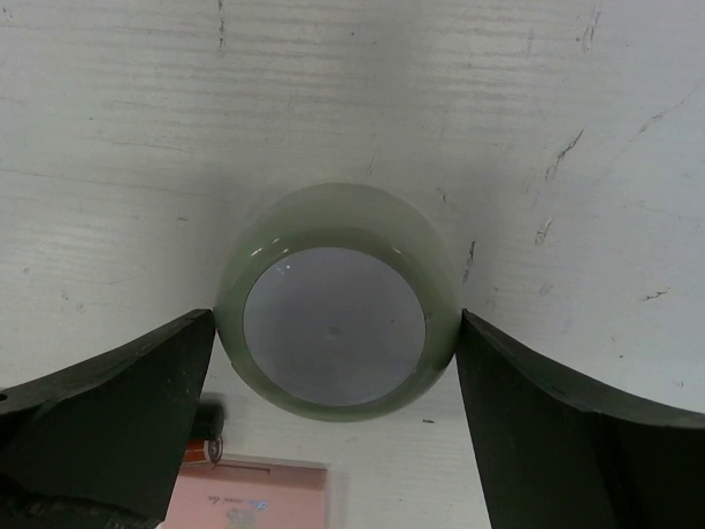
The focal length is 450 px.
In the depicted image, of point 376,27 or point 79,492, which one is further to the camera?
point 376,27

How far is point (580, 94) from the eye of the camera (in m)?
0.127

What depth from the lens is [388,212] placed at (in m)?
0.131

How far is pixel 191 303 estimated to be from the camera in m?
0.162

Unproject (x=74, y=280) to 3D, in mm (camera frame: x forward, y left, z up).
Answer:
(162, 101, -6)

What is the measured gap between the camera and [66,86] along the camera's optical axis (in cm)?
13.6

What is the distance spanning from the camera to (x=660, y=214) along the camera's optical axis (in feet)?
0.454

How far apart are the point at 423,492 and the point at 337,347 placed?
10.2 centimetres

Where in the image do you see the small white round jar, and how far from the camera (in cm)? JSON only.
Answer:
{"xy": [334, 305], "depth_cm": 12.7}

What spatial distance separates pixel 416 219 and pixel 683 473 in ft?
0.318

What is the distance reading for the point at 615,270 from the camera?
0.146 metres

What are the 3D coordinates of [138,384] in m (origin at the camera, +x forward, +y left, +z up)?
(0.097, 0.047, -0.026)

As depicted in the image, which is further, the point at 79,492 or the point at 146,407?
the point at 146,407

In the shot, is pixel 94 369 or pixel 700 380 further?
pixel 700 380

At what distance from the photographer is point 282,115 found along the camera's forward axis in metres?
0.135

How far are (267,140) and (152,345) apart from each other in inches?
2.71

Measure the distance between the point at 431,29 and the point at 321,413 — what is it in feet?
0.385

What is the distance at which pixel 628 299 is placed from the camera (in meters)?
0.150
